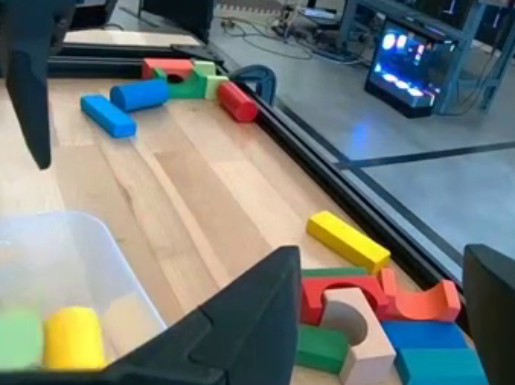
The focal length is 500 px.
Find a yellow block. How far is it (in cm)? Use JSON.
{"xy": [73, 330], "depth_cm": 27.2}
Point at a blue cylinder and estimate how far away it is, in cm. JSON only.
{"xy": [137, 95], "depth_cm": 56.6}
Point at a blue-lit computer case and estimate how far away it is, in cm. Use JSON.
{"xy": [409, 69], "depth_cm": 365.2}
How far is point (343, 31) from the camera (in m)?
4.314
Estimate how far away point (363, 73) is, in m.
4.026
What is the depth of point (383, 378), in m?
0.329
